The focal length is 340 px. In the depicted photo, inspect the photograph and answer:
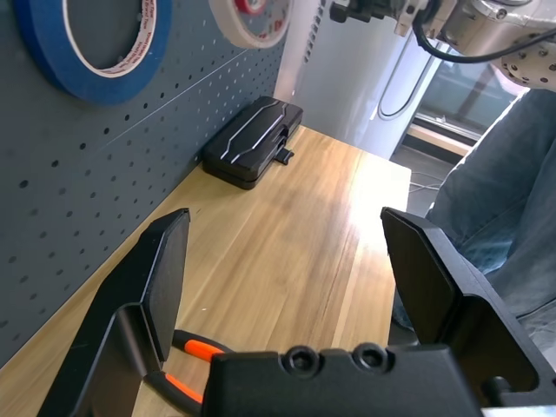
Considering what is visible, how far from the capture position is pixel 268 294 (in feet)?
1.185

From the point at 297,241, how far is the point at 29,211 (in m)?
0.270

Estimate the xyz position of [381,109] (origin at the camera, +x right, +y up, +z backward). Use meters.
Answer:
(0.273, 0.261, -0.881)

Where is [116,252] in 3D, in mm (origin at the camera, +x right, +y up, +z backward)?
(-157, -41, -339)

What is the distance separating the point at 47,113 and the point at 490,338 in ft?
0.750

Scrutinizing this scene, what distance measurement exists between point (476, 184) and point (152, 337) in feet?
2.762

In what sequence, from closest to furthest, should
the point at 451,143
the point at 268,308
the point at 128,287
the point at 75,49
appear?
the point at 128,287 < the point at 75,49 < the point at 268,308 < the point at 451,143

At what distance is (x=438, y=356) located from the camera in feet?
0.204

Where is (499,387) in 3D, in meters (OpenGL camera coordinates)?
(0.043, -0.034, -0.065)

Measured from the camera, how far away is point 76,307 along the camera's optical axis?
30.6 cm

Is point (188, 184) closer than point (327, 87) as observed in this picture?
Yes

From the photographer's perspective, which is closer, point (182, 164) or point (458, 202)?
point (182, 164)

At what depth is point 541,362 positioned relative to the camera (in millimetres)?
66

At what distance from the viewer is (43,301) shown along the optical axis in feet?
0.890

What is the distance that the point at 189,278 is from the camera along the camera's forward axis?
35.4 cm

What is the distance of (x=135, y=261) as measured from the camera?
91 millimetres

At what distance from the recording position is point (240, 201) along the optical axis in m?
0.435

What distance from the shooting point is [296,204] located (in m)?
0.453

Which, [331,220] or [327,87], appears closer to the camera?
[331,220]

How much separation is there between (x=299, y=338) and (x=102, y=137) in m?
0.247

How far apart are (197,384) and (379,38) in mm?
720

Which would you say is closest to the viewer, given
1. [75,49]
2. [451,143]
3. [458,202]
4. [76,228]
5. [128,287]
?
[128,287]

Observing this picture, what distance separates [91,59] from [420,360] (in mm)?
225
